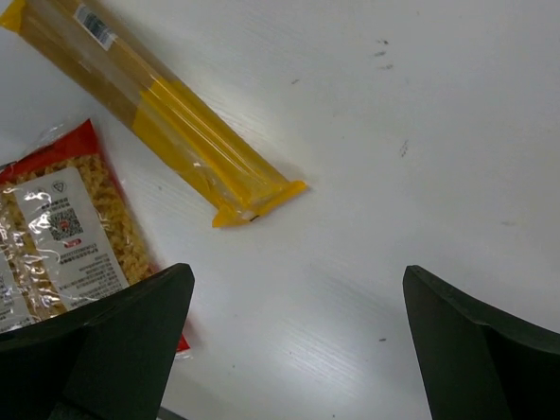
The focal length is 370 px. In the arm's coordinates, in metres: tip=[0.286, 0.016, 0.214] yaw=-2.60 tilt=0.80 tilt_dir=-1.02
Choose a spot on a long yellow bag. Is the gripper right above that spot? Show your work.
Long yellow bag: at (78, 35)
Spot straight below the gripper: (308, 230)
Error right in the image ≈ -0.189 m
Error up in the image ≈ 0.165 m
Image right, in the arm's axes = (cos(yaw), sin(yaw)) = (cos(-2.60), sin(-2.60)) = (-0.857, -0.516)
Image up, in the arm's axes = (-sin(yaw), cos(yaw)) = (0.516, -0.857)
Move = error right · image right + error up · image up = -0.189 · (-0.857, -0.516) + 0.165 · (0.516, -0.857) = (0.247, -0.044) m
Goal = tip + move = (0.286, 0.016) + (0.247, -0.044) = (0.533, -0.028) m
Distance to move = √(0.247² + (-0.044)²) = 0.251 m
Lined up (within 0.02 m)? 0.251 ≥ 0.02, so no
